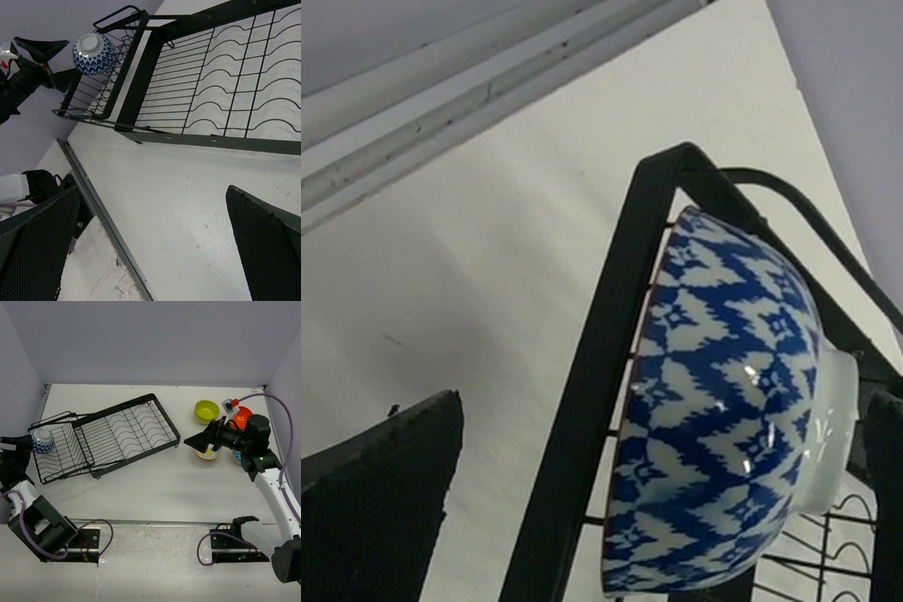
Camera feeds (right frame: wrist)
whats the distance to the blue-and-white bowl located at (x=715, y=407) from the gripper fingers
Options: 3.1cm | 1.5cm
1.5cm
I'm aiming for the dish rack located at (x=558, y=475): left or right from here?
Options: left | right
left
